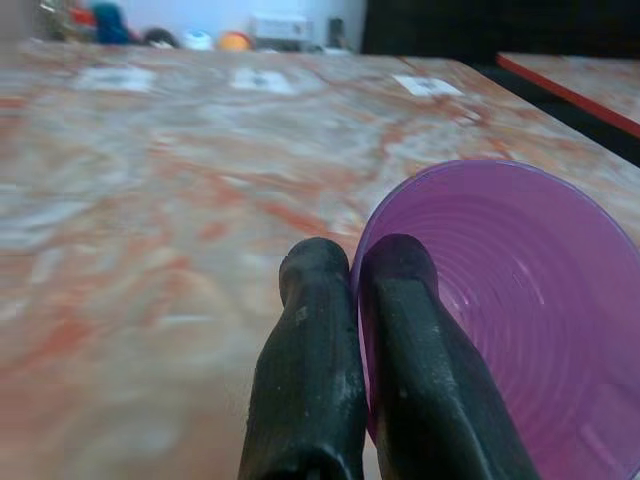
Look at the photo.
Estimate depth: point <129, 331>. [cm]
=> 24.1 centimetres, roughly.
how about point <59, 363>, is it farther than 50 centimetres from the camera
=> no
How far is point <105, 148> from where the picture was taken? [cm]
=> Roughly 42.4 centimetres from the viewpoint.
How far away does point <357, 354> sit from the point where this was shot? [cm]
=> I'd estimate 6.5 centimetres.
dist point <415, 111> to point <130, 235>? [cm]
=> Close to 44.3 centimetres.
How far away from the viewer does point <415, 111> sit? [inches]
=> I'd say 23.3 inches.
